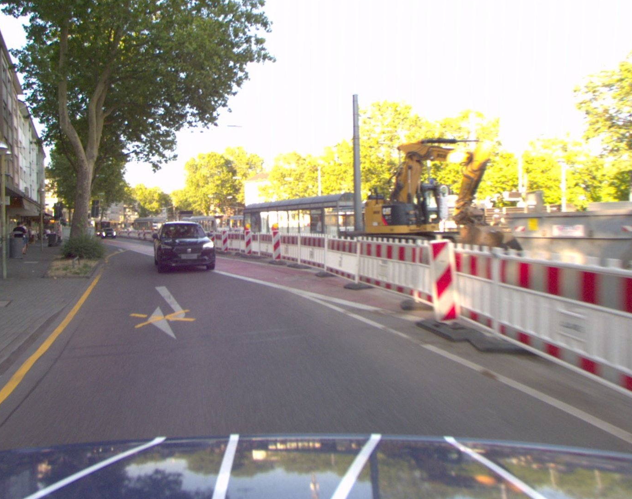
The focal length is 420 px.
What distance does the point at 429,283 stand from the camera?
5.69 metres

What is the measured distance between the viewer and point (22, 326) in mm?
6109

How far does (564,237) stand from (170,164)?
90.8ft

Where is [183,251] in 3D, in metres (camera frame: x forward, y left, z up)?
(12.20, 4.09, -0.06)

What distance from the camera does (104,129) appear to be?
845 inches

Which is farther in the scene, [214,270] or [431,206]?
[431,206]

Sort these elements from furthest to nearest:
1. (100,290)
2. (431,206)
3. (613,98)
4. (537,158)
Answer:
(537,158)
(613,98)
(431,206)
(100,290)

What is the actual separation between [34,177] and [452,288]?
204 ft

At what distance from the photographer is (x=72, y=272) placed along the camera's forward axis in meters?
12.4

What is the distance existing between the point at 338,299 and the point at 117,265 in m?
11.5

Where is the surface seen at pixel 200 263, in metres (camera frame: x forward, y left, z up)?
(12.52, 3.65, -0.45)

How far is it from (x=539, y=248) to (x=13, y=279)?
15.4m

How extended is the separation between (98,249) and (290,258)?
8360 millimetres

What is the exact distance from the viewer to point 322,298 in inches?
352

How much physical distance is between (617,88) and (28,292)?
4310 centimetres

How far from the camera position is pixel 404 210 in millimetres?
16639

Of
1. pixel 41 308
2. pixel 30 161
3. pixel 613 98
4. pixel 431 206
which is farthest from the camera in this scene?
pixel 30 161

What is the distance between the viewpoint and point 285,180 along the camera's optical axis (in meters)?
79.5

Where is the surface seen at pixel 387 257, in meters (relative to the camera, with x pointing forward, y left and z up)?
(8.09, -1.19, -0.13)

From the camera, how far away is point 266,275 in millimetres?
12632

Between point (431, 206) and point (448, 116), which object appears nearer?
point (431, 206)

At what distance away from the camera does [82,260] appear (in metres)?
15.7
